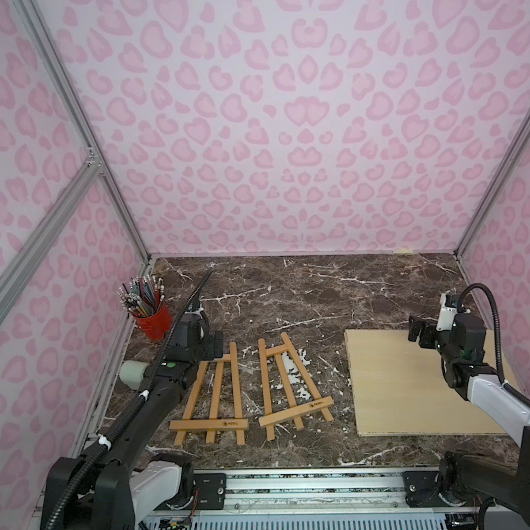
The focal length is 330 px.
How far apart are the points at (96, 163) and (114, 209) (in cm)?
17.5
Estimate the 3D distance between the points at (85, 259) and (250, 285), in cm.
50.2
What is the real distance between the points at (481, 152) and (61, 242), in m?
1.193
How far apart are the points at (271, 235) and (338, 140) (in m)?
0.408
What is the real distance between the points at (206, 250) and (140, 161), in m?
0.387
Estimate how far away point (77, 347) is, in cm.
89.6
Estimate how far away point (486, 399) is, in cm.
57.8
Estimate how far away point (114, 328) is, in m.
1.088
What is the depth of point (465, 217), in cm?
115.5
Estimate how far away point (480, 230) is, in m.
1.153
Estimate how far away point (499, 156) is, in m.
0.985
